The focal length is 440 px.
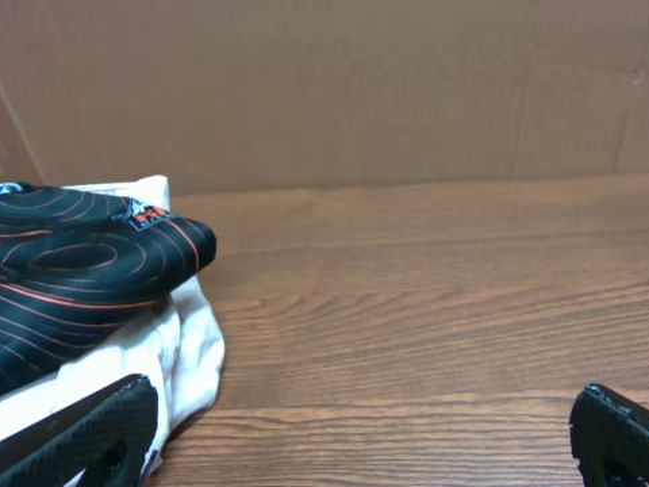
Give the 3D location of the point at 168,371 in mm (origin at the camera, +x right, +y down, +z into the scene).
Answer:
(-95, 79, 279)

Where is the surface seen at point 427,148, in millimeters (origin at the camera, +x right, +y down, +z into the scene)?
(141, -129, 585)

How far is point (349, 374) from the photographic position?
318 mm

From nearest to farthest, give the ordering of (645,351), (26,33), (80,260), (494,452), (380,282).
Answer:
1. (494,452)
2. (80,260)
3. (645,351)
4. (380,282)
5. (26,33)

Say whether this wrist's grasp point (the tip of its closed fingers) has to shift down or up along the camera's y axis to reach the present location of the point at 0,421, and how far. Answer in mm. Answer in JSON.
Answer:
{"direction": "down", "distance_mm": 53}

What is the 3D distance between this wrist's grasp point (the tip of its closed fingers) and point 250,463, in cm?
20.3

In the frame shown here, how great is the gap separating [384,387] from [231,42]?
1.447 ft

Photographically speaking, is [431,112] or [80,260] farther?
[431,112]

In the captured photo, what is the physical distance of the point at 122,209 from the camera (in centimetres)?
35.0

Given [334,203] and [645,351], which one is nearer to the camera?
[645,351]

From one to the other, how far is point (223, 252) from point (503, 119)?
1.280ft

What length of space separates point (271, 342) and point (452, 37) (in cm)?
41.1

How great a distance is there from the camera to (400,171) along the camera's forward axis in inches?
23.83

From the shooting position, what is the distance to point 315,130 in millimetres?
585

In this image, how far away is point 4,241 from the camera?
0.979 ft

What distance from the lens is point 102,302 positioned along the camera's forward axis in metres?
0.269

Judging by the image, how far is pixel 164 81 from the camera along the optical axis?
1.868 ft

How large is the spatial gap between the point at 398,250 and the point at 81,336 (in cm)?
29.6

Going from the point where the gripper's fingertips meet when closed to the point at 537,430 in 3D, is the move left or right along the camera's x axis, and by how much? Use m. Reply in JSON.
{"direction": "right", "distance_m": 0.124}

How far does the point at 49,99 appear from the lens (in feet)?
1.952

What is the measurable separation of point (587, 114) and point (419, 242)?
306 millimetres

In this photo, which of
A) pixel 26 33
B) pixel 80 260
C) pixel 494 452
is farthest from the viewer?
pixel 26 33

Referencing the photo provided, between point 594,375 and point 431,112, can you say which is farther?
point 431,112

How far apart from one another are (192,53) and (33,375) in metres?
0.427

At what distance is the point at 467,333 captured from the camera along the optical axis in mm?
341

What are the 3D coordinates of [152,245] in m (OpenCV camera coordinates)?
(-0.114, 0.001, 0.304)

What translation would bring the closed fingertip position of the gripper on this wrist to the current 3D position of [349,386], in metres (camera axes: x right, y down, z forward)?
(0.010, 0.066, 0.213)
